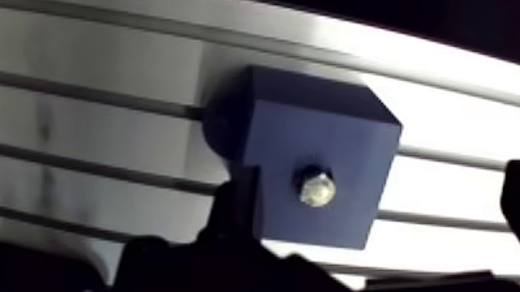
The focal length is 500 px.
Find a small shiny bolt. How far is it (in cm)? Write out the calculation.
Pixel: (317, 187)
Edge pixels: (300, 189), (335, 189)
Size in pixels = 335 − 300 = 35 px
Actual size ≈ 1.7 cm
Depth = focal length × actual size / size in pixels = 500 × 1.7 / 35 = 24.3 cm
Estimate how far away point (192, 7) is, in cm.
28.0
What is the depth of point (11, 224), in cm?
31.5
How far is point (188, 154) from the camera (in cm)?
31.0
